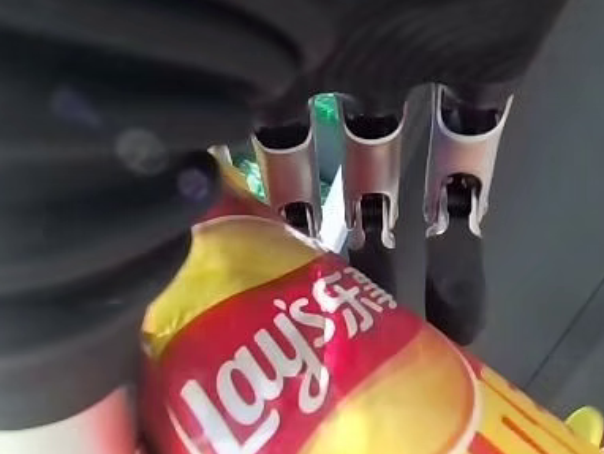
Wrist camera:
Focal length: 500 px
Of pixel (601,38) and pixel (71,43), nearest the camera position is pixel (71,43).
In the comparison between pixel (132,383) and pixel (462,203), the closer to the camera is pixel (132,383).
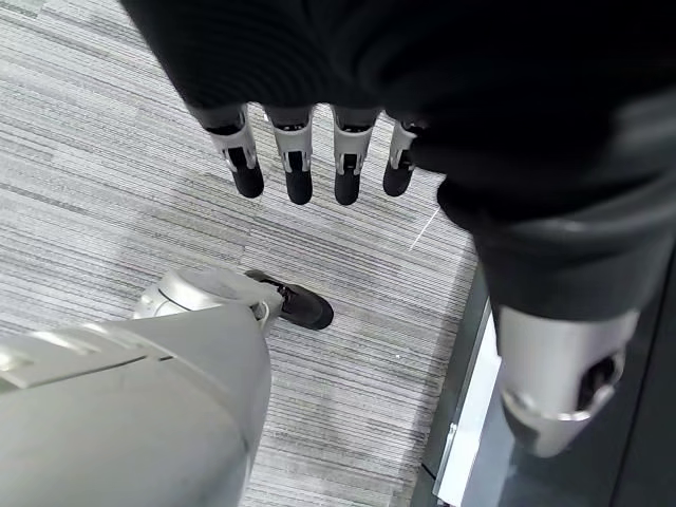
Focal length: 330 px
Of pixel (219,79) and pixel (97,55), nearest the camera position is pixel (219,79).
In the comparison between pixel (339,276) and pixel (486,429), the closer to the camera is pixel (486,429).
